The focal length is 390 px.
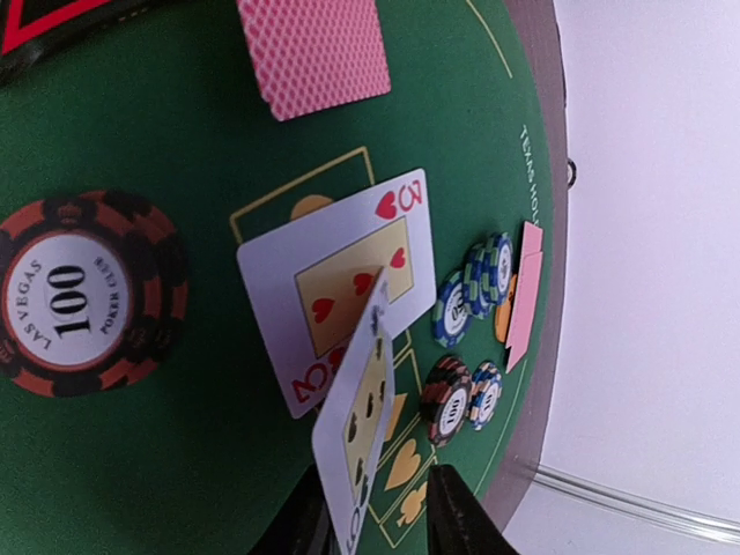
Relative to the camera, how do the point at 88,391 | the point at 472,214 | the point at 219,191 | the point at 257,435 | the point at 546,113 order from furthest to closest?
1. the point at 546,113
2. the point at 472,214
3. the point at 257,435
4. the point at 219,191
5. the point at 88,391

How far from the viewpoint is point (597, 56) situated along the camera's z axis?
1.008ft

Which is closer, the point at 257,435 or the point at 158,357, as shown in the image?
the point at 158,357

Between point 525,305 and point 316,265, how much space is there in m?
0.216

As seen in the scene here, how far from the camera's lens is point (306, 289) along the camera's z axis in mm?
119

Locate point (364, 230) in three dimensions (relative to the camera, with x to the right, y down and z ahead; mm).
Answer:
(-4, -15, 134)

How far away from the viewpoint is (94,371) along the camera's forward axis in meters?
0.064

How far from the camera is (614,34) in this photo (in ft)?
0.933

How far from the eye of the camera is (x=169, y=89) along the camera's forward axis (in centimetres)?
7.4

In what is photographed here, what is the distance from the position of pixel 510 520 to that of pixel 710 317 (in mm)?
479

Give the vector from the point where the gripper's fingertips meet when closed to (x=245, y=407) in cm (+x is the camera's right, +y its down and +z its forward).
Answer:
(-4.0, -1.5, 1.5)

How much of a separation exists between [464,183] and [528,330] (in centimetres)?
18.5

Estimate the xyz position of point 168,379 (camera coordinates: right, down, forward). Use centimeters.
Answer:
(-5.2, 2.6, 8.7)

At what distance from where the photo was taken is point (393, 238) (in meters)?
0.148

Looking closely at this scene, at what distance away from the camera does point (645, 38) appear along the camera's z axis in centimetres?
26.7

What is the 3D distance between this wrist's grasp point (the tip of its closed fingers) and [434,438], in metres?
0.097

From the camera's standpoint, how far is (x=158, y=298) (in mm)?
74

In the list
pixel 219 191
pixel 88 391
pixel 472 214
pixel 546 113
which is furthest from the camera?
pixel 546 113

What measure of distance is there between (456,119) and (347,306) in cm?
10.1

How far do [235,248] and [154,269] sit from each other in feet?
0.090

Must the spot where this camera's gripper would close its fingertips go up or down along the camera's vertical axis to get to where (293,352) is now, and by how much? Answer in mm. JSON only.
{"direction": "up", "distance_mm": 31}

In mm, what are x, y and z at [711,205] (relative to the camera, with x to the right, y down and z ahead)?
(347, -72, 297)

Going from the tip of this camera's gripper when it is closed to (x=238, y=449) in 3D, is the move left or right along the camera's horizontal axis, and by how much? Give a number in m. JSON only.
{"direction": "left", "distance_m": 0.044}

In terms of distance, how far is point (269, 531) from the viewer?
6.2 cm

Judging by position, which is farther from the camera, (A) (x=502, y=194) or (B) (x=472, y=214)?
(A) (x=502, y=194)

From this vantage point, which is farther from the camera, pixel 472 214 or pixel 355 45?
pixel 472 214
